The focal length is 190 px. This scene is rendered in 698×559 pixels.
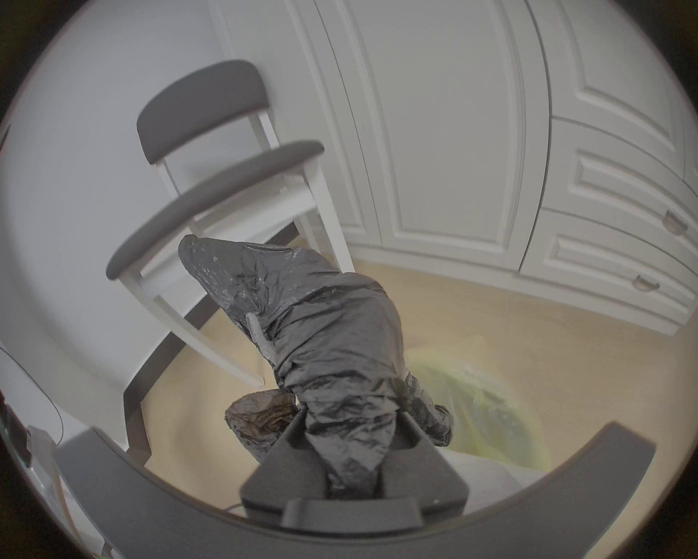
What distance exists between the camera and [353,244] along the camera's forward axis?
2.232 feet

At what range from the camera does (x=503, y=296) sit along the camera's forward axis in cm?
43.5

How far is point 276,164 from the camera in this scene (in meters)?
0.20

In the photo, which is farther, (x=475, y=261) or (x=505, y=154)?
(x=475, y=261)

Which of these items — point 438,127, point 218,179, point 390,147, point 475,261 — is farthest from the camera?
point 475,261

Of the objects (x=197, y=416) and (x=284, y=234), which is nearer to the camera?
(x=197, y=416)

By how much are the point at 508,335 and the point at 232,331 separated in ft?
2.84

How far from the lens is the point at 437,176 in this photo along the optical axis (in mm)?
358

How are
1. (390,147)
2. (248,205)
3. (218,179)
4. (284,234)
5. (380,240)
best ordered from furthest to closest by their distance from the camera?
1. (284,234)
2. (380,240)
3. (390,147)
4. (248,205)
5. (218,179)

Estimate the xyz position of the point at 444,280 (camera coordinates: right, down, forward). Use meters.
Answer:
(0.291, 0.002, 0.541)

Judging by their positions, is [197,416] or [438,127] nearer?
[438,127]

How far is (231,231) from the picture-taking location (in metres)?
0.23

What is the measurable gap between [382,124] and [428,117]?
10.0 cm

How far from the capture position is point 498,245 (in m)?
0.38

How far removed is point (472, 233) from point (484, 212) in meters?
0.06

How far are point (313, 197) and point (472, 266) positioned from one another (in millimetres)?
452

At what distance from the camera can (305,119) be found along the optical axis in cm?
40.5

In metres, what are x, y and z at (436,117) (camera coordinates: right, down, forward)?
(0.168, -0.312, 0.271)

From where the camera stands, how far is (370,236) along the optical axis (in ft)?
1.97

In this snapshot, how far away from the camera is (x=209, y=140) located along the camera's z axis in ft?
1.80

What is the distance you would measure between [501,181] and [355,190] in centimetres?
36.4

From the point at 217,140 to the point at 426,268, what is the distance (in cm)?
96.7

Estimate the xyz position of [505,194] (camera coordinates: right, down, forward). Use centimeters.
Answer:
(32.0, -17.4, 29.6)
